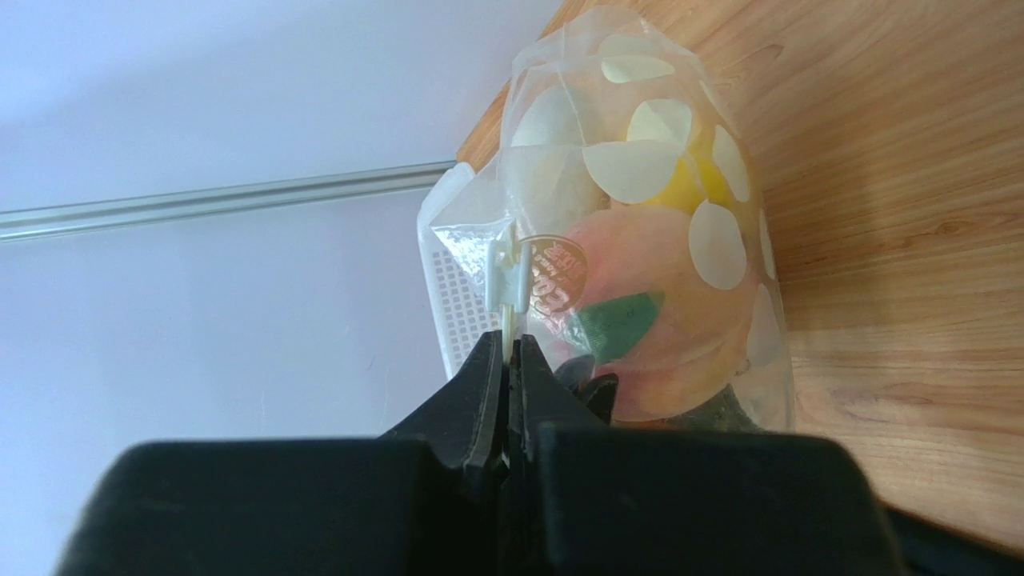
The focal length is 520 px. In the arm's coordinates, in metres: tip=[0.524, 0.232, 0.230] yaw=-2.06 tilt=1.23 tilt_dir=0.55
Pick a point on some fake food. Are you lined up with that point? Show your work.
Fake food: at (637, 318)
Where the gripper would land if lowered vertically: (605, 324)
Offset right in the picture ≈ 0.000 m
Offset up in the picture ≈ -0.001 m
Picture right, in the arm's axes = (cos(yaw), sin(yaw)) = (cos(-2.06), sin(-2.06)) = (-0.470, -0.883)
Picture up, in the arm's axes = (-sin(yaw), cos(yaw)) = (0.883, -0.470)
Move = offset right * picture right + offset up * picture up = 0.000 * (-0.470, -0.883) + (-0.001) * (0.883, -0.470) = (-0.001, 0.000) m
Target = tip + move = (0.524, 0.232) + (-0.001, 0.000) = (0.523, 0.232) m
Length of the move = sqrt((-0.001)^2 + 0.000^2) = 0.001 m
Lined up (within 0.02 m)? 0.001 < 0.02, so yes
